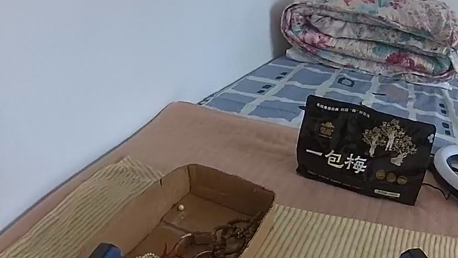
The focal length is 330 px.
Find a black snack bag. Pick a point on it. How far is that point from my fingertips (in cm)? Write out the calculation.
Where the fingertips would meet: at (259, 241), depth ≈ 12.9 cm
Black snack bag: at (363, 164), depth ≈ 55.2 cm
Ahead = object depth - fingertip depth = 55.2 - 12.9 = 42.3 cm
Right of the fingertips ≈ 18.6 cm
Down from the fingertips ≈ -1.3 cm
Straight-line distance = sqrt(ahead^2 + right^2 + down^2) = sqrt(42.3^2 + 18.6^2 + (-1.3)^2) = 46.2 cm
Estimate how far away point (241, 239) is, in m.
0.459
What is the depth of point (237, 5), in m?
1.012
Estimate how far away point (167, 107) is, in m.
0.824
